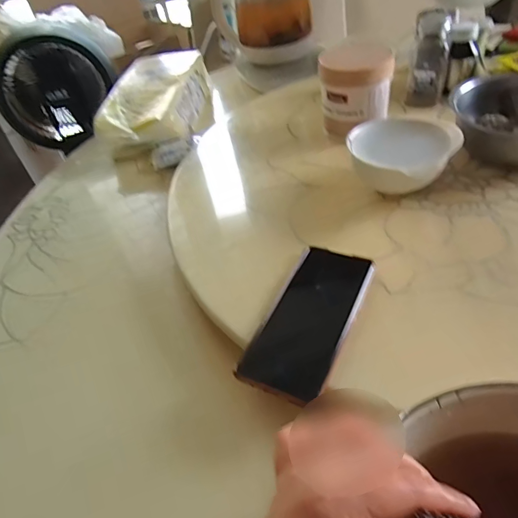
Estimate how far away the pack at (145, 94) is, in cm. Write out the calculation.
Edges: (101, 103), (206, 103)
Actual size parallel to the image plane ≈ 19.0 cm
Size in the image = 206 - 101 = 105 px
Focal length ≈ 400 px
Distance = focal length · actual size / size in the image = 400 · 19.0 / 105 = 72.4 cm
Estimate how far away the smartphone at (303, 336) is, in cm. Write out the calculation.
Edges: (336, 252), (272, 393)
Actual size parallel to the image plane ≈ 13.9 cm
Size in the image = √((336 - 272)² + (393 - 252)²) = 155 px
Distance = focal length · actual size / size in the image = 400 · 13.9 / 155 = 35.9 cm
